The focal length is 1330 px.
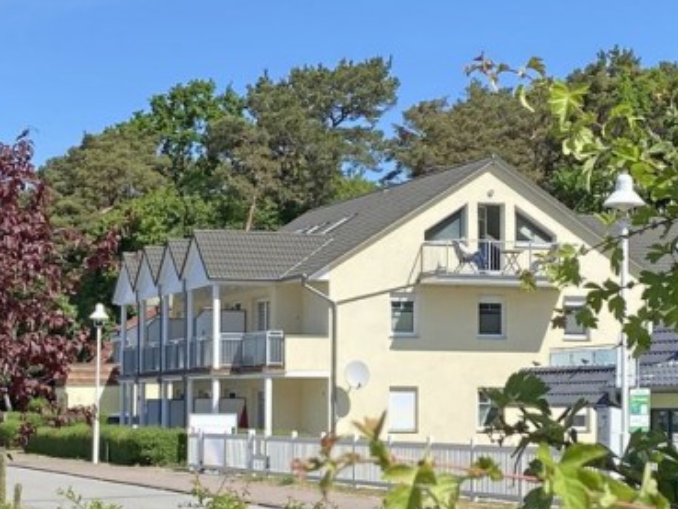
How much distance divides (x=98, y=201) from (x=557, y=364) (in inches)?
1622

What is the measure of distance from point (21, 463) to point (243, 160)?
3351 centimetres

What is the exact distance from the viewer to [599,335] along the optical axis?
4244 cm

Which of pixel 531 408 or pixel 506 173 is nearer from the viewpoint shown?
pixel 531 408

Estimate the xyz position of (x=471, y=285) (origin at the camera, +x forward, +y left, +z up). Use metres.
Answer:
(41.00, -4.10, -0.97)

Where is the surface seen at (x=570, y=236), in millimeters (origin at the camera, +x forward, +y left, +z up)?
(41464, -7271, 581)

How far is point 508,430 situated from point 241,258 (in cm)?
4017

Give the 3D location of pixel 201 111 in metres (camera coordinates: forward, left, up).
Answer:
(80.30, 8.16, 8.52)

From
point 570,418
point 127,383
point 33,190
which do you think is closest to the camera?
point 570,418

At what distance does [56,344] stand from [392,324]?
105 feet

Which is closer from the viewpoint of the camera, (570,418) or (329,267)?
(570,418)

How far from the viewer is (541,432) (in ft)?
9.12

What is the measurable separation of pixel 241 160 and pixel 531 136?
1604cm

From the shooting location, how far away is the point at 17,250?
8.96 m

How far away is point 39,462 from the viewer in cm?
4354

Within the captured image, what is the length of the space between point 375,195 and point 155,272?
906 cm

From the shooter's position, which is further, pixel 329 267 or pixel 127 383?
pixel 127 383

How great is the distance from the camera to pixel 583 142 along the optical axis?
3605mm

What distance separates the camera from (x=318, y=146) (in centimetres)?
7290

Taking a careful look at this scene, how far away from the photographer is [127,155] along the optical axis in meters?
72.2

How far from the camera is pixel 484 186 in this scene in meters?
40.9

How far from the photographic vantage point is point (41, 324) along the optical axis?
9158mm

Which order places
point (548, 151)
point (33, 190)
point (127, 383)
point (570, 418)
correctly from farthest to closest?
1. point (548, 151)
2. point (127, 383)
3. point (33, 190)
4. point (570, 418)
